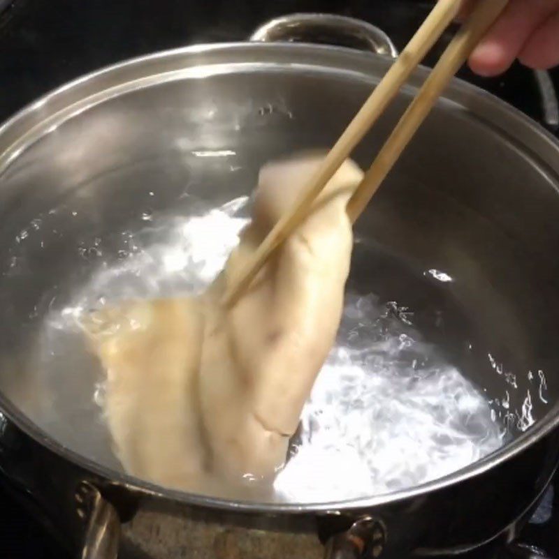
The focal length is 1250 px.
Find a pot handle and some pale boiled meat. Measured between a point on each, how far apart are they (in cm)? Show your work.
Pot handle: pixel (327, 33), depth ≈ 75.6 cm
Pale boiled meat: pixel (234, 354), depth ≈ 62.3 cm
Difference across the image ≈ 19.4 cm
Depth difference = 75.6 - 62.3 = 13.3 cm
Straight-line distance = √(difference across the image² + depth difference²) = √(19.4² + 13.3²) = 23.5 cm
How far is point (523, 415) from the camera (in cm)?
67.7
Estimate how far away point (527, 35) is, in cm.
64.8
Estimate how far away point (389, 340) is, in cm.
71.8
